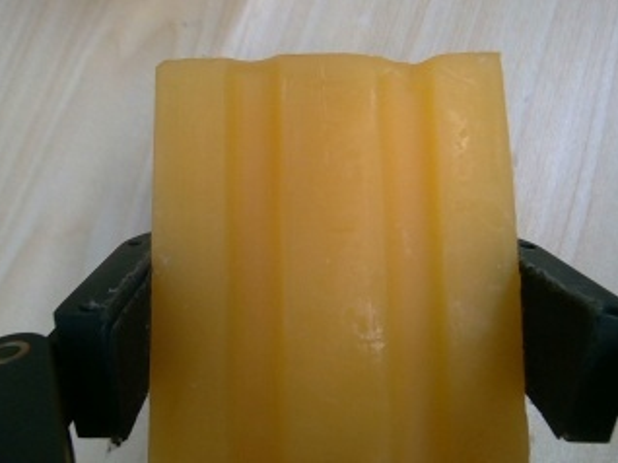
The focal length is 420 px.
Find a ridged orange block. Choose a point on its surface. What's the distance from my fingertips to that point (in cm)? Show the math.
Where the fingertips would meet: at (323, 257), depth ≈ 11.4 cm
Ridged orange block: at (333, 267), depth ≈ 7.5 cm
Ahead = object depth - fingertip depth = 7.5 - 11.4 = -3.9 cm
Right of the fingertips ≈ -0.2 cm
Down from the fingertips ≈ -0.1 cm
Total distance = sqrt(ahead^2 + right^2 + down^2) = sqrt((-3.9)^2 + (-0.2)^2 + (-0.1)^2) = 3.9 cm
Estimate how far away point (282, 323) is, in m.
0.074
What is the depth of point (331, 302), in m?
0.074
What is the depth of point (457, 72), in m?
0.079
